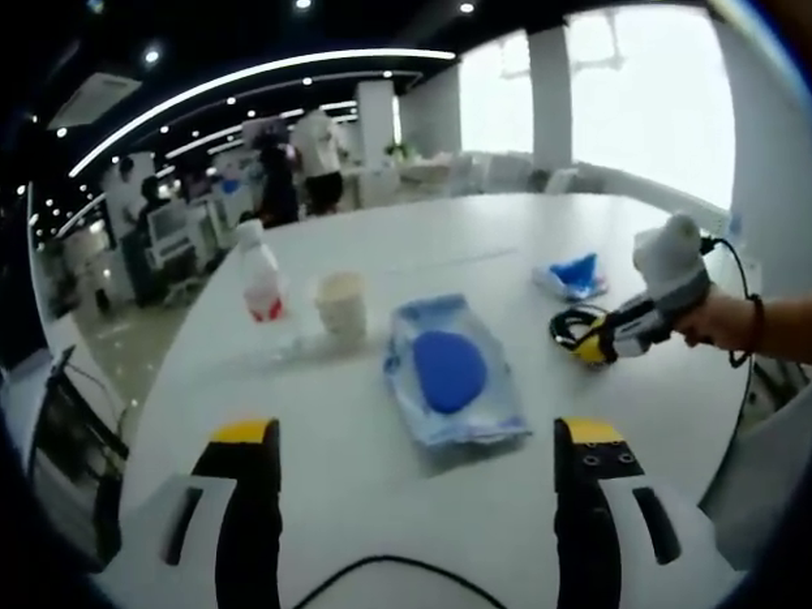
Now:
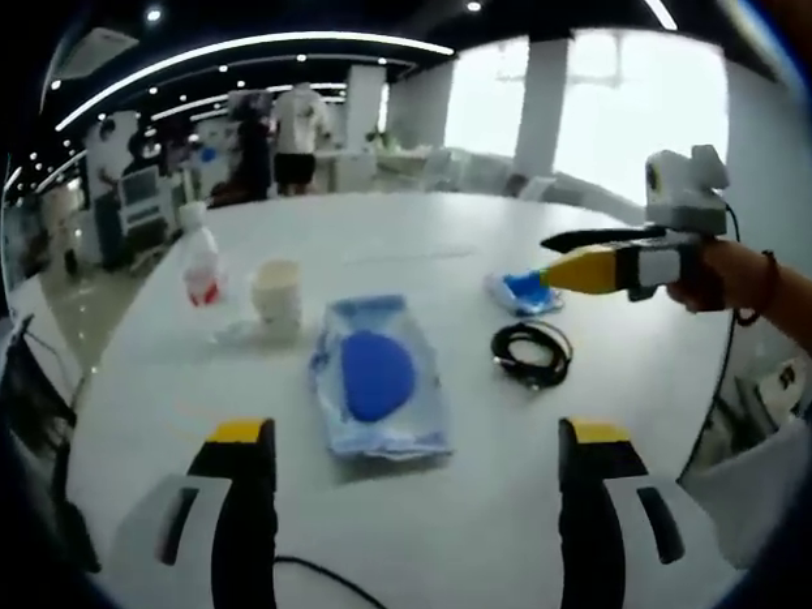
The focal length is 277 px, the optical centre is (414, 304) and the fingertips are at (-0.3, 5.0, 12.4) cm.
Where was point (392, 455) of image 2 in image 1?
[481, 439]
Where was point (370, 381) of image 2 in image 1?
[445, 376]
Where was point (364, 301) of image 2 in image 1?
[427, 303]
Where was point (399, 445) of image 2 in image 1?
[484, 430]
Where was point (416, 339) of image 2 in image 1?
[481, 333]
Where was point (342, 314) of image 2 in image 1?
[407, 318]
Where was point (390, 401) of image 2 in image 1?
[467, 392]
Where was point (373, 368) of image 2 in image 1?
[446, 364]
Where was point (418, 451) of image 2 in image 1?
[502, 434]
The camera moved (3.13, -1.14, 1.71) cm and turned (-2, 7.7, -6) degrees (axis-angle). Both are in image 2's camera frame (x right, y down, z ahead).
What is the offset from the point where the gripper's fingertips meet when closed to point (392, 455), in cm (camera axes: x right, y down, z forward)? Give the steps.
In image 1: (481, 439)
Lens distortion: too large to triangulate
Estimated depth ≈ 19.5 cm
Right of the camera ≈ -1.7 cm
Down from the camera ≈ 12.0 cm
Offset = (right, down, depth) − fingertips = (-1.7, 12.0, 19.5) − (-0.3, 5.0, 12.4) = (-1.4, 7.0, 7.1) cm
Between the fingers? no
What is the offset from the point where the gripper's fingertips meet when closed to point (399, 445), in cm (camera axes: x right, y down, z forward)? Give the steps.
In image 1: (484, 430)
Lens distortion: too large to triangulate
Estimated depth ≈ 20.8 cm
Right of the camera ≈ -1.3 cm
Down from the camera ≈ 11.7 cm
Offset = (right, down, depth) − fingertips = (-1.3, 11.7, 20.8) − (-0.3, 5.0, 12.4) = (-1.0, 6.7, 8.4) cm
Between the fingers? no
